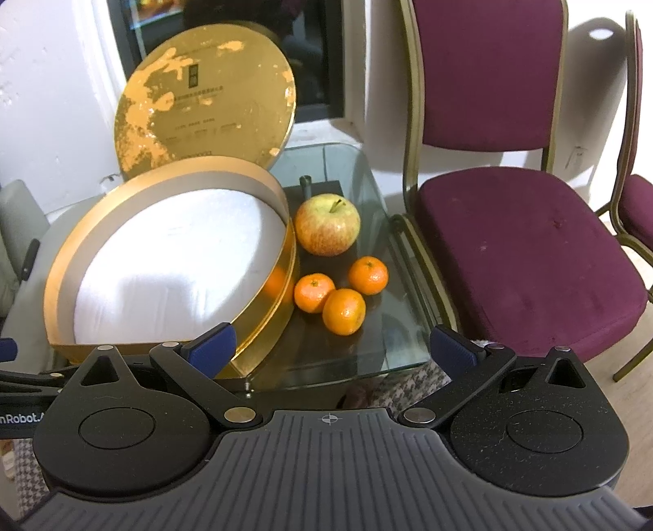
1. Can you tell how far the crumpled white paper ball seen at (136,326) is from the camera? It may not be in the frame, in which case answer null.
null
2. Find a round gold box and give the pixel. It may not be in the frame, in which case answer null.
(265,326)
3. At which pixel can you see the apple, and how far away, in m? It may not be in the frame, in which case answer null.
(327,225), 0.346 m
4. Where along the depth axis is the spot at (328,8), counting from the camera?
The depth is 0.457 m.
5. If I'm looking through this camera, how far away is the spot at (134,113)?
0.440 m, roughly.
